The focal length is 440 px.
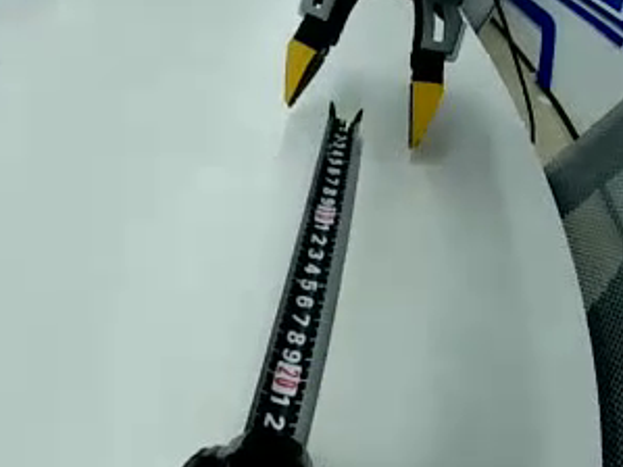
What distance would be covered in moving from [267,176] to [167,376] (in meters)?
0.15

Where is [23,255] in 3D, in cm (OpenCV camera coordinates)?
(-16.3, 0.6, 21.4)

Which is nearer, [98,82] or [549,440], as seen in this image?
[549,440]

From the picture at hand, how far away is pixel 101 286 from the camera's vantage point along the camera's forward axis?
0.683ft

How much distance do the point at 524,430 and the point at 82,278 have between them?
24.4 cm

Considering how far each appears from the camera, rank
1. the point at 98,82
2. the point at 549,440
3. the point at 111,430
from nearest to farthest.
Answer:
the point at 111,430, the point at 549,440, the point at 98,82

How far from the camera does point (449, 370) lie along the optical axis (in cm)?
20.7

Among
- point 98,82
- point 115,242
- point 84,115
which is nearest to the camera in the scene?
point 115,242

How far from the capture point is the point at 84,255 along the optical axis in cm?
22.1

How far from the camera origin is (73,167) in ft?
0.89

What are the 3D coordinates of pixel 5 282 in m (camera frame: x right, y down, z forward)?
(-0.167, 0.020, 0.200)

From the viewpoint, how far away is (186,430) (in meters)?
0.16

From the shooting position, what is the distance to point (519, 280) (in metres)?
0.26

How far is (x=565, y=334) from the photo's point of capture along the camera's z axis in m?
0.24

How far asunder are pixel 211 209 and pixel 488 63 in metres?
0.48

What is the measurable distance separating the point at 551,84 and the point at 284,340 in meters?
3.33

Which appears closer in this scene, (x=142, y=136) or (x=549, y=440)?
(x=549, y=440)

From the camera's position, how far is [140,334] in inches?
7.57

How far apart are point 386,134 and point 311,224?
143 millimetres

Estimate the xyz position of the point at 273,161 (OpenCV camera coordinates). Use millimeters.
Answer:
(-24, -49, 299)

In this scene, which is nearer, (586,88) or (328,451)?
(328,451)

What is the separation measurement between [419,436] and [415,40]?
24.4cm

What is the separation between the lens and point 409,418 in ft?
0.61
